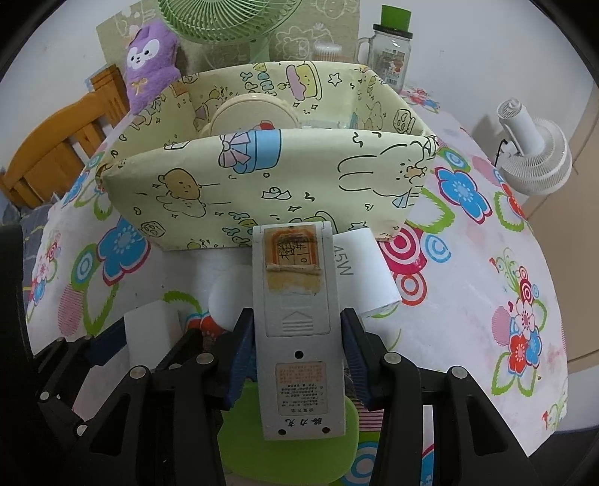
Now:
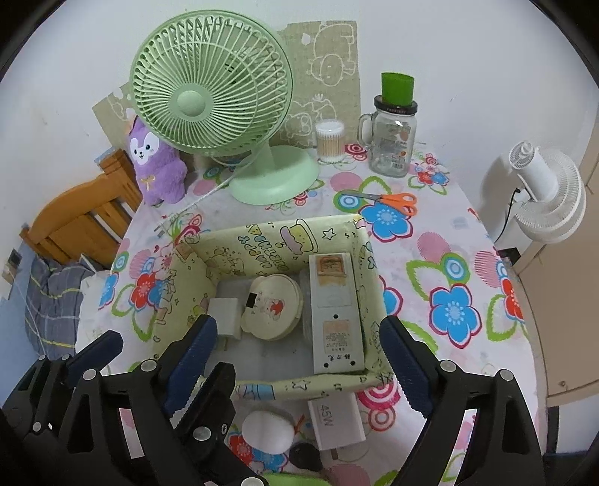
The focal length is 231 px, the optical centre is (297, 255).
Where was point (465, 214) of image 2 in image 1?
[457, 130]
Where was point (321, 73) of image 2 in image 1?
[325, 6]
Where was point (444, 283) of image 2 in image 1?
[446, 166]
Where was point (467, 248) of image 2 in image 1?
[463, 150]
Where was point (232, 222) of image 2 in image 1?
hidden
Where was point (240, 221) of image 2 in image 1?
hidden
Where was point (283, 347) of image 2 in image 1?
hidden
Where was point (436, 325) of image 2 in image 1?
[448, 195]
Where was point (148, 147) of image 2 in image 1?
[147, 52]
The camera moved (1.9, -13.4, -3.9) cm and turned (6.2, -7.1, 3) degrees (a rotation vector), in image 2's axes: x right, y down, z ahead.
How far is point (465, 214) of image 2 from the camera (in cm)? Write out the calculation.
In image 1: (457, 130)
Lens distortion: too large to triangulate
Estimated depth: about 30.8 cm
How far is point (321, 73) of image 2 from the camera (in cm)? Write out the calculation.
In image 1: (325, 6)
Lens distortion: too large to triangulate
Estimated depth: about 33.5 cm
